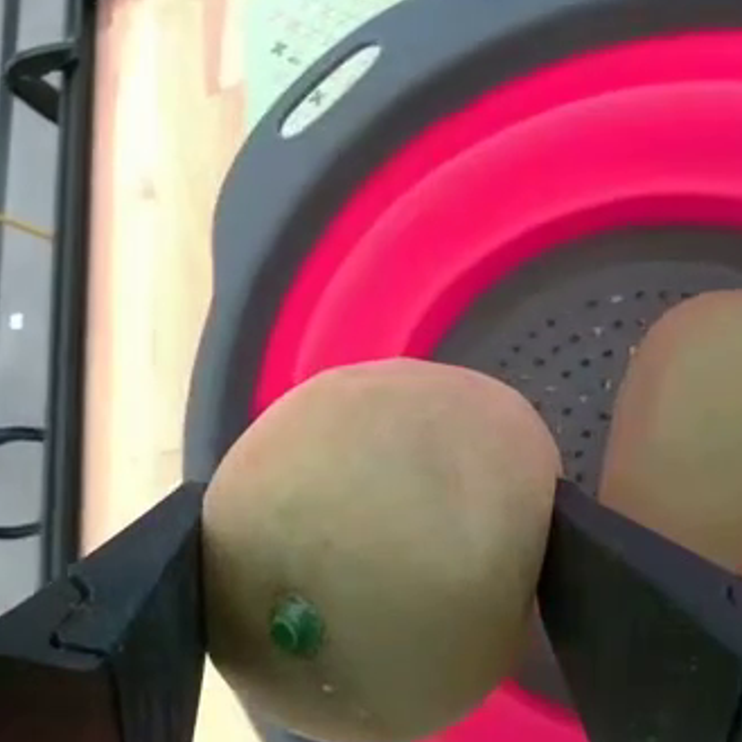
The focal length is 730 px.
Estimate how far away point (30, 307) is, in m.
1.90
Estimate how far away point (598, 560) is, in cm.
8.4
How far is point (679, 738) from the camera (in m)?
0.07
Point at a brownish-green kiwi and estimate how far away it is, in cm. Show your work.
Location: (380, 495)
Opposite edges: (203, 521), (534, 581)
Size in the image = √((534 − 203)² + (581 − 521)²) = 336 px
Actual size ≈ 4.2 cm
Distance from the camera = focal length × actual size / size in the image = 730 × 4.2 / 336 = 9.1 cm
